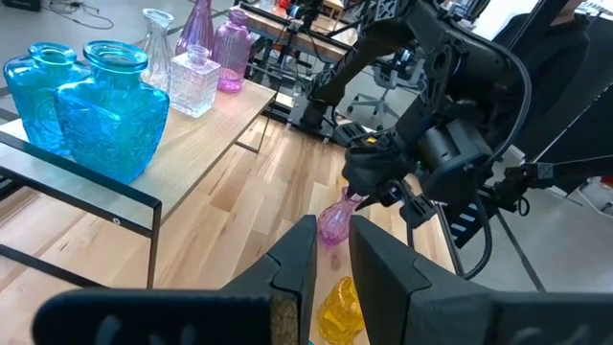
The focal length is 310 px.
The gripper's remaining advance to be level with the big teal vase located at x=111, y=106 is 15.8 centimetres.
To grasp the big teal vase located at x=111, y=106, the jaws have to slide left.
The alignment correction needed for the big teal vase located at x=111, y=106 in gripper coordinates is 17.1 centimetres left and 2.2 centimetres up.
